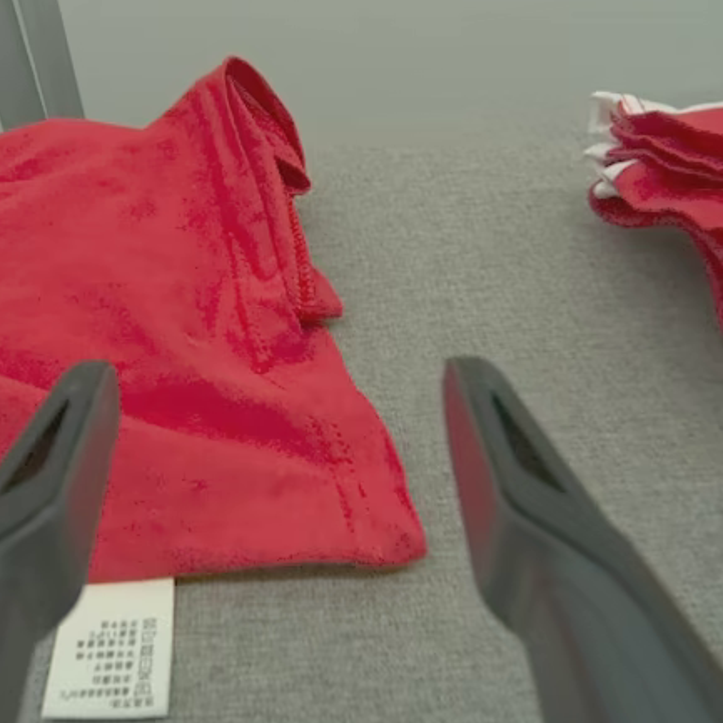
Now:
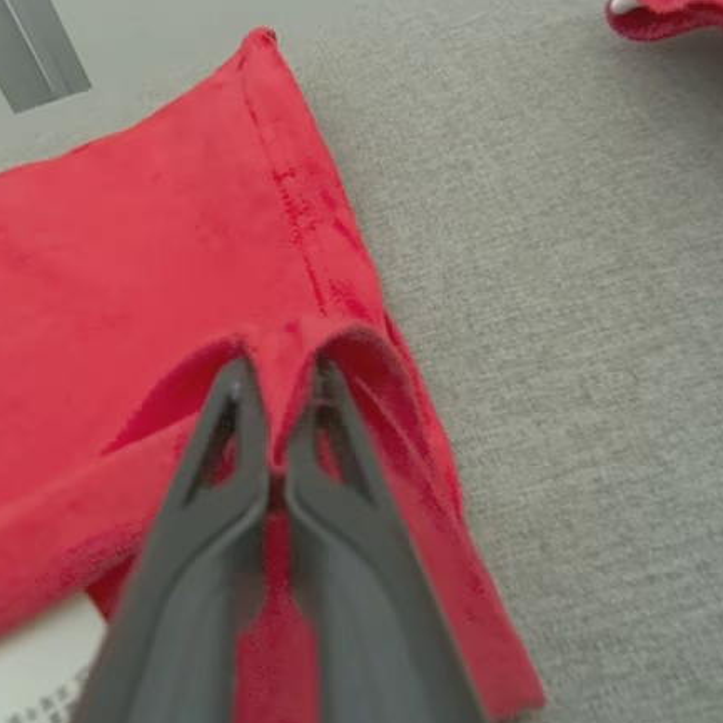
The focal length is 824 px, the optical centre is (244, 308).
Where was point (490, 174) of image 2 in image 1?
[467, 316]
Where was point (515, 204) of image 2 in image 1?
[486, 349]
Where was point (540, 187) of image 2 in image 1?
[510, 338]
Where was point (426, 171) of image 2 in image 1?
[411, 301]
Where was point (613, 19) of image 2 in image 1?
[593, 200]
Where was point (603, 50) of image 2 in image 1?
[580, 225]
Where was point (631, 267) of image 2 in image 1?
[581, 427]
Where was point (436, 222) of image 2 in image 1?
[415, 351]
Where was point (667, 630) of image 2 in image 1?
out of view
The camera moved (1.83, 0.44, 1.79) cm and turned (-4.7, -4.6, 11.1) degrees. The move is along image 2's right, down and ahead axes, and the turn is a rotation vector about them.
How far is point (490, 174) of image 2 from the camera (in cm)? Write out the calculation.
Match in image 1: (467, 316)
Lens distortion: small
Corrected for the turn = (467, 316) rotated by (4.7, 4.6, -11.1) degrees = (531, 197)
Disparity in x = 531 - 490 = 41 px
Pixels from centre = 531 - 244 = 287 px
Depth = (focal length · move right - pixels from centre · move ahead) / disparity = (824 · 1.83 - 287 · 1.79) / 41 = (1507.92 - 513.73) / 41 = 994.19 / 41 = 24.2 cm
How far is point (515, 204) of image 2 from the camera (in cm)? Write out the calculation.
Match in image 1: (486, 349)
Lens distortion: small
Corrected for the turn = (486, 349) rotated by (4.7, 4.6, -11.1) degrees = (557, 227)
Disparity in x = 557 - 515 = 42 px
Pixels from centre = 557 - 244 = 313 px
Depth = (focal length · move right - pixels from centre · move ahead) / disparity = (824 · 1.83 - 313 · 1.79) / 42 = (1507.92 - 560.27) / 42 = 947.65 / 42 = 22.6 cm
